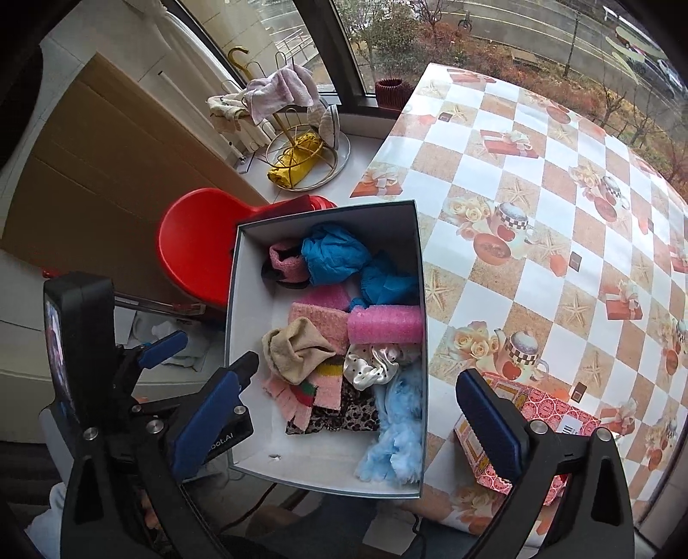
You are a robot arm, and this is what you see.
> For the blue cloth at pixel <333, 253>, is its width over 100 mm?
No.
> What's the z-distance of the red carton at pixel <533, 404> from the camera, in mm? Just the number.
133
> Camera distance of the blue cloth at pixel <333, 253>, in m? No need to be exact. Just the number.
0.28
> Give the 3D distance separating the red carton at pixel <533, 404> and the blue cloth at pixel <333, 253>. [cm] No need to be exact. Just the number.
23
